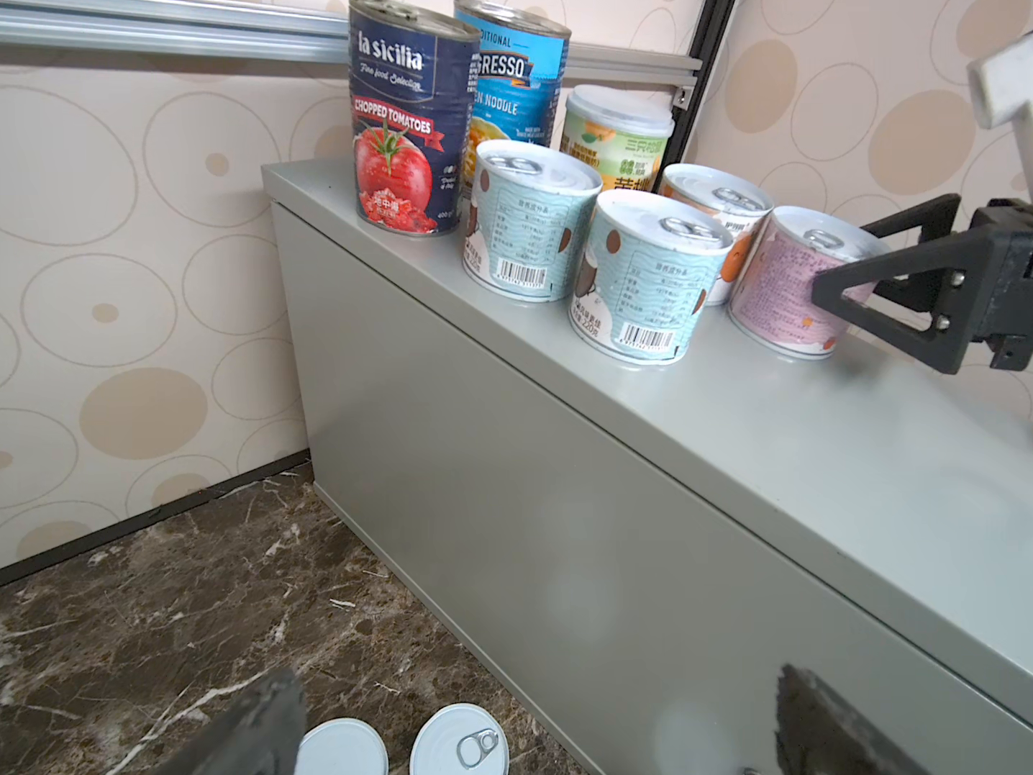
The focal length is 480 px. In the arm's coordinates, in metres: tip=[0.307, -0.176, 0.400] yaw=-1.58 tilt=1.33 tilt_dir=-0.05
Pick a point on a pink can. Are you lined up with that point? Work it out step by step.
Pink can: pixel (783, 287)
Going straight down, the gripper lands at: (506, 772)
Offset right in the image ≈ 0.152 m
Offset up in the image ≈ 0.229 m
Image right, in the arm's axes = (cos(yaw), sin(yaw)) = (cos(-1.58), sin(-1.58)) = (-0.009, -1.000)
Image up, in the arm's axes = (-sin(yaw), cos(yaw)) = (1.000, -0.009)
Move = offset right × image right + offset up × image up = 0.152 × (-0.009, -1.000) + 0.229 × (1.000, -0.009) = (0.228, -0.154) m
Target = tip + move = (0.307, -0.176) + (0.228, -0.154) = (0.535, -0.330) m
Distance to move = √(0.228² + (-0.154)²) = 0.275 m
Lined up (within 0.02 m)? 0.275 ≥ 0.02, so no
